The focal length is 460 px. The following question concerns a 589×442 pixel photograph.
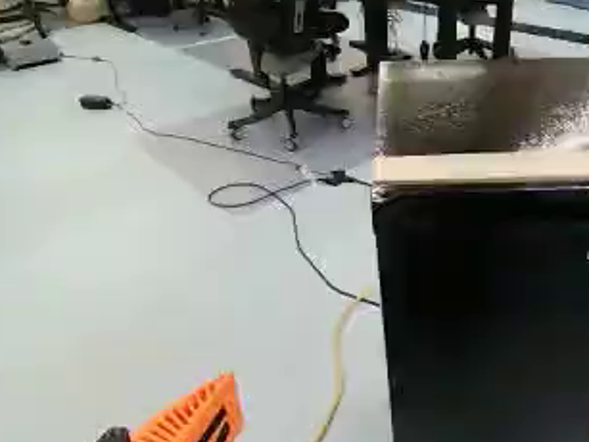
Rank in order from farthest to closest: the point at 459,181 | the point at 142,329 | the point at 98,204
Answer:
1. the point at 98,204
2. the point at 142,329
3. the point at 459,181

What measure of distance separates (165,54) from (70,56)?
84.4cm

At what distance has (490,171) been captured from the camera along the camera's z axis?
407 mm

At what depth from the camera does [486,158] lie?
0.43 meters

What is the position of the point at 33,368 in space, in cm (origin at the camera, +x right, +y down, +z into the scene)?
(-69.8, 41.6, 144.3)

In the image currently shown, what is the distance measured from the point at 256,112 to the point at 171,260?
1257 mm

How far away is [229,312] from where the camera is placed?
1.50 m

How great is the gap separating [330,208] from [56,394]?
3.607ft

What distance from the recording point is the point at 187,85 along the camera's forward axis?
3646mm

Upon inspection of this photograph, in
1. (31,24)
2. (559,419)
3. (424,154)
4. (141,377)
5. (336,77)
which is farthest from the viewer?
(31,24)

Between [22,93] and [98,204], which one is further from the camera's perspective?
[22,93]

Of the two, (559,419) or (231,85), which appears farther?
(231,85)

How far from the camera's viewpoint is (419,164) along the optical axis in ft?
1.45

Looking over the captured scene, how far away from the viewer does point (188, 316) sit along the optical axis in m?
1.52

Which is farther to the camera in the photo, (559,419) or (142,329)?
(142,329)

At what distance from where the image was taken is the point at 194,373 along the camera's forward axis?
130.4 centimetres

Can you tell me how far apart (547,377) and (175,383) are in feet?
3.44

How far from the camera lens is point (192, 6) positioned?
5.99 meters

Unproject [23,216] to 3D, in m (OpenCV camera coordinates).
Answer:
(-1.069, 0.004, 2.252)

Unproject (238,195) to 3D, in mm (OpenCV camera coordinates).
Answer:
(-223, -101, 2154)

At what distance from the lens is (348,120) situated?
2.73m

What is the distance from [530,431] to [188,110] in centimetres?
295.1
